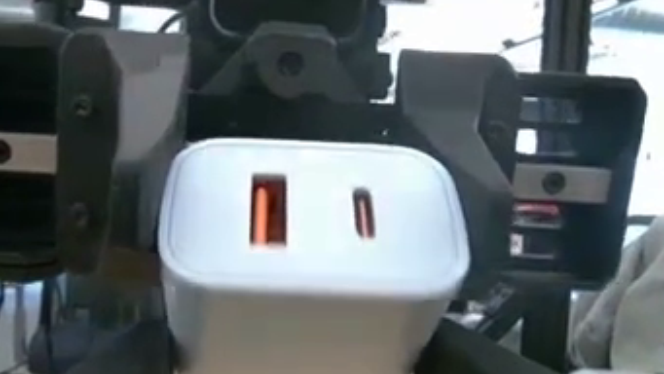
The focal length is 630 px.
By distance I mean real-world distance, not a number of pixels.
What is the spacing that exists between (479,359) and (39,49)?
12.0cm

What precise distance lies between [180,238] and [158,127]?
0.04m

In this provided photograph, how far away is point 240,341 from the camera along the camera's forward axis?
9.0 cm

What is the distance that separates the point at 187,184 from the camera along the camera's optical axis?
8.9 cm

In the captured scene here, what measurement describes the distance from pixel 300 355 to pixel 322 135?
75 millimetres

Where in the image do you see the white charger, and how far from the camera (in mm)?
(310, 279), 82 mm

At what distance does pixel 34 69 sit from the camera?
0.14 meters

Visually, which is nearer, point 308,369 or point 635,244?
point 308,369

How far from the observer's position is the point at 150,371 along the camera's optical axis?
8.0cm

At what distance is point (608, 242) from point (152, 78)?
4.82 inches

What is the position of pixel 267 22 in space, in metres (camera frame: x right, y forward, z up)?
(-0.018, 0.178, 0.045)

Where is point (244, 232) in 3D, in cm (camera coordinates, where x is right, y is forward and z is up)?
(-1.2, 8.5, -0.6)

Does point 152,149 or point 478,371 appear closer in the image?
point 478,371

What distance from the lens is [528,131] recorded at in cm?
17.4

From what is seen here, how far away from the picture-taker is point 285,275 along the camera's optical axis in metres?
0.08

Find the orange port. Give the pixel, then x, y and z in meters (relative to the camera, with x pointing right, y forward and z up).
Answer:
(269,213), at (-0.009, 0.090, -0.004)

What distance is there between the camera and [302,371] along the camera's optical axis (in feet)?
0.32

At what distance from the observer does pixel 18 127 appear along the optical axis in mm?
145

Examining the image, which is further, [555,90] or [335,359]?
[555,90]
